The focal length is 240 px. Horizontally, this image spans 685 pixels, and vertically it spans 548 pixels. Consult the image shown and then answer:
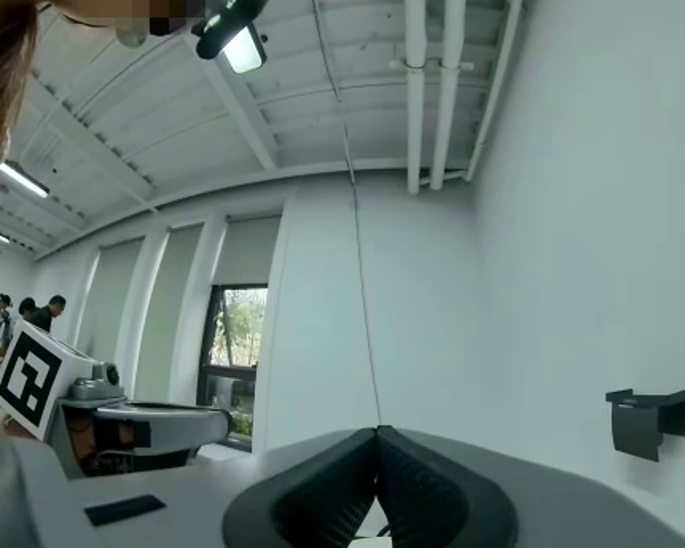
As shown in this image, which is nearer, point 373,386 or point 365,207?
point 373,386

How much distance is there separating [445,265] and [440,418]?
0.991 metres

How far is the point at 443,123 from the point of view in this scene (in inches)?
49.24

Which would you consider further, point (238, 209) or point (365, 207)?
point (238, 209)

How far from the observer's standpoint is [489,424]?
3.495 ft

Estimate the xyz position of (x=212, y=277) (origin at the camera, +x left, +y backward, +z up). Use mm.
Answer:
(1241, -2211, -15)

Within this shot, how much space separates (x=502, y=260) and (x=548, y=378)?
720 mm

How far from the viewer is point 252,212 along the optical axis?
2343mm

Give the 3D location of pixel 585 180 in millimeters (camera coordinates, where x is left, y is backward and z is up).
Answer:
(-727, -513, 321)

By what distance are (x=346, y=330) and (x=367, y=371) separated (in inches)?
11.75

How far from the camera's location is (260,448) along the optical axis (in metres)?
1.329

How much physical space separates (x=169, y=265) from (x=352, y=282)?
6.725 ft

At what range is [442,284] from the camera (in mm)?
1497

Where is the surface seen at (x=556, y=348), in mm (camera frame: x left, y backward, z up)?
(-761, -633, -245)

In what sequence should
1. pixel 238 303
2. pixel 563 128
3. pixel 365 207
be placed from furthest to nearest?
pixel 238 303 > pixel 365 207 > pixel 563 128

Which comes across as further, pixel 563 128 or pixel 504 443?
pixel 504 443

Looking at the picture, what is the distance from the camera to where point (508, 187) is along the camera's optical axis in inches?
43.00

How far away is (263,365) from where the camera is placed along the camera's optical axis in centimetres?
155.5

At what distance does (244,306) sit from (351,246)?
1140mm

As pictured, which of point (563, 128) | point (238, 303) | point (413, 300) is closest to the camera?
point (563, 128)

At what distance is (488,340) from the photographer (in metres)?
1.278

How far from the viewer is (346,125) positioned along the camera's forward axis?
68.49 inches

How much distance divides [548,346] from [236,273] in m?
2.297
